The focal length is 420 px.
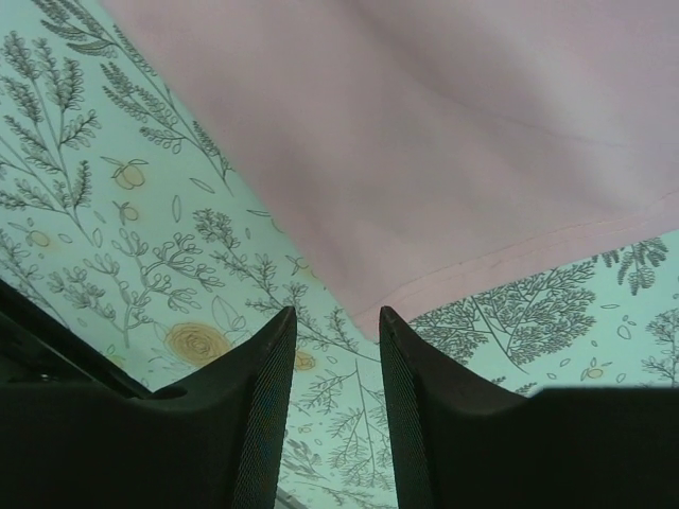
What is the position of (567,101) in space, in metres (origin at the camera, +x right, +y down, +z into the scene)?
(0.077, -0.053, 0.139)

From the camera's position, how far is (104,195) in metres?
0.18

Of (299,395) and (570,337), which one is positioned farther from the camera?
(299,395)

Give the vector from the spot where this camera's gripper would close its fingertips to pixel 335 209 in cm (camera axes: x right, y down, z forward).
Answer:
(0.0, -4.0, 2.5)

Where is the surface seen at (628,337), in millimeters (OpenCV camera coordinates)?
(142, 39, 202)

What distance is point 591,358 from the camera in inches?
8.43

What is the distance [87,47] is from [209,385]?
134 mm

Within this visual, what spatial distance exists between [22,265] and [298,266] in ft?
0.48

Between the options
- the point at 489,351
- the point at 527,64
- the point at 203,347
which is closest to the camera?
the point at 527,64

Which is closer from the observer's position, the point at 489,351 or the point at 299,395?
the point at 489,351

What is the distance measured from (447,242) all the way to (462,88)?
6.4 cm

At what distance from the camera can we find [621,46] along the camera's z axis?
0.420 feet

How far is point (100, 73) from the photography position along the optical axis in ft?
0.49

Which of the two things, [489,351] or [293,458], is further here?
[293,458]

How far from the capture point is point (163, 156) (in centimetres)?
16.7

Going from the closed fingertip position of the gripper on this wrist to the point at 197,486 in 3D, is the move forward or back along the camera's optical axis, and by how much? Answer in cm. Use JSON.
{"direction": "back", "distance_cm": 9.2}

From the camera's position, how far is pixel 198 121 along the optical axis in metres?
0.16

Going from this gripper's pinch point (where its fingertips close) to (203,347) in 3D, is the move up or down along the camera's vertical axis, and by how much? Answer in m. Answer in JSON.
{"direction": "down", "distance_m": 0.032}

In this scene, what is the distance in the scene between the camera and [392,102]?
0.477 ft

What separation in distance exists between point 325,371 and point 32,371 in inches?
7.31

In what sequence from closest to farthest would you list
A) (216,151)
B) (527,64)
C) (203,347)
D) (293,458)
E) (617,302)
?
(527,64) → (216,151) → (617,302) → (203,347) → (293,458)

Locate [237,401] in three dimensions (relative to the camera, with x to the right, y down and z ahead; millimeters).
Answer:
(-17, 23, 68)

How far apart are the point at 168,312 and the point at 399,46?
0.17 meters

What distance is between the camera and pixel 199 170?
0.556 ft

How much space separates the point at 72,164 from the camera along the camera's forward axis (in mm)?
174

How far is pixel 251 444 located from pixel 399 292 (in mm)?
132

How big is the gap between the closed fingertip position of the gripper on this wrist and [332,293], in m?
0.06
